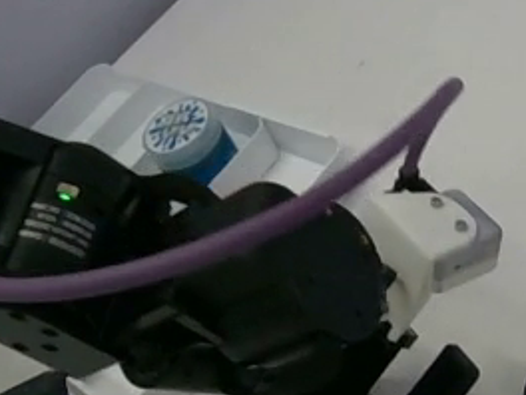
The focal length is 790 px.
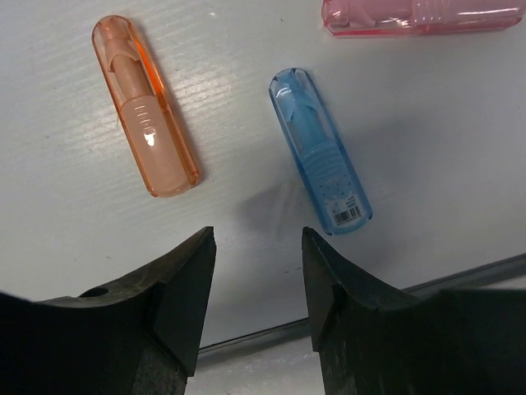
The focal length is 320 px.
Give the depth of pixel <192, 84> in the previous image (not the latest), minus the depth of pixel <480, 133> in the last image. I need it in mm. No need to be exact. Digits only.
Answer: 659
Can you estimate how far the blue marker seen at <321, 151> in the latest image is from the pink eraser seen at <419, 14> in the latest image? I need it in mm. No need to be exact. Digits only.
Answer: 70
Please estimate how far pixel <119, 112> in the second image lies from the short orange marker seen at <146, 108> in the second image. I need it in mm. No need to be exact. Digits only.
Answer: 14
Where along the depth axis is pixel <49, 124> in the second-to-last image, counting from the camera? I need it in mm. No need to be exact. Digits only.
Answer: 835
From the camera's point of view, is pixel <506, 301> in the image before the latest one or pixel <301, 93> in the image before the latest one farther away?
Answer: pixel <301, 93> in the image before the latest one
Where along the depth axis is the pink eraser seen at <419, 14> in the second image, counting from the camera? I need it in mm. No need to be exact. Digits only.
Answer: 134
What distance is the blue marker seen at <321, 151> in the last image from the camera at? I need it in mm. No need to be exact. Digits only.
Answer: 150
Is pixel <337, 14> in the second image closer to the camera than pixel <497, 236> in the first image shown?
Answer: yes
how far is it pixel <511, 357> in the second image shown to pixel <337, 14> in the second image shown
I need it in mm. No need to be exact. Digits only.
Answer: 142
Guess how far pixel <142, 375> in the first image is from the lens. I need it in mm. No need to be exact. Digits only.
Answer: 324
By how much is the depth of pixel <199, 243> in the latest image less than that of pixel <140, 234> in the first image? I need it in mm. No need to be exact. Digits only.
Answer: 201
